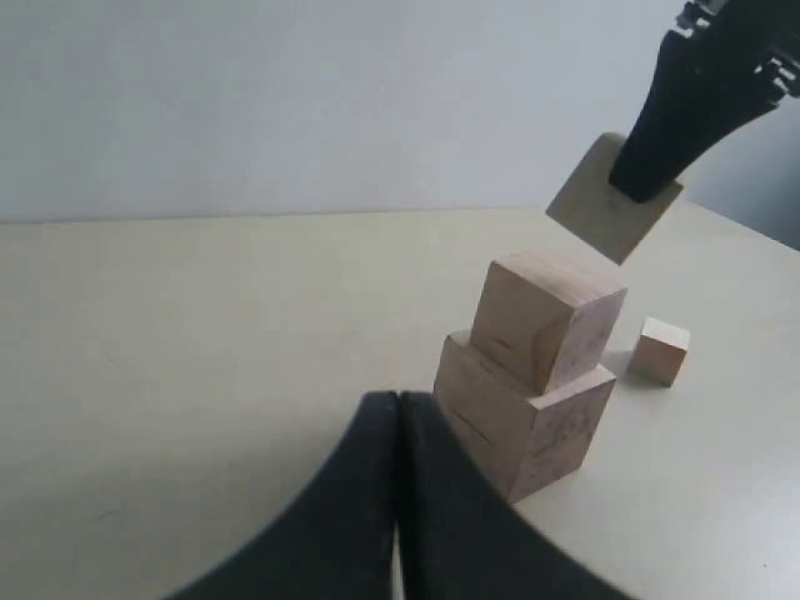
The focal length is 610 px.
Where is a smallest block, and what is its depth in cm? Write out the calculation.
Location: (663, 346)
Edge pixels: (650, 378), (670, 325)
Size in the image = √((670 - 650)² + (378 - 325)²) = 57 px
Physical size ≈ 4.9 cm
Depth = focal length · physical size / size in the image = 610 · 4.9 / 57 = 52.4 cm
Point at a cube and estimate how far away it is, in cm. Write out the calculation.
Location: (545, 318)
Edge pixels: (481, 296), (603, 347)
Size in the image = √((603 - 481)² + (347 - 296)²) = 132 px
Physical size ≈ 8.3 cm
Depth = focal length · physical size / size in the image = 610 · 8.3 / 132 = 38.4 cm
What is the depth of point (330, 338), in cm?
52.3
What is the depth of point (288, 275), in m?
0.612
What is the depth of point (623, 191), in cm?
31.5
